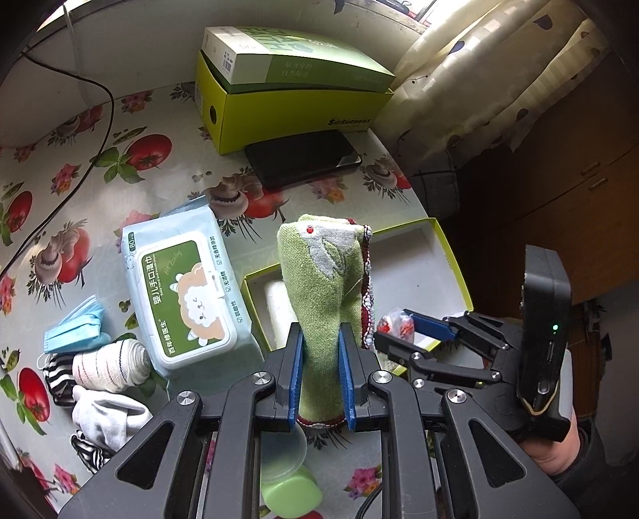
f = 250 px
range offset pixel (182,308) behind pixel (395,469):
11.1 cm.
pixel (344,260) depth from viewpoint:
11.9 cm.
depth at pixel (182,367):
14.5 cm.
real distance pixel (344,260) to pixel (360,373):
5.6 cm.
pixel (360,373) camera depth:
8.2 cm.
front-most of pixel (496,187), pixel (313,126):
Pixel (313,126).
dist pixel (182,308) to pixel (313,126):
30.1 cm.
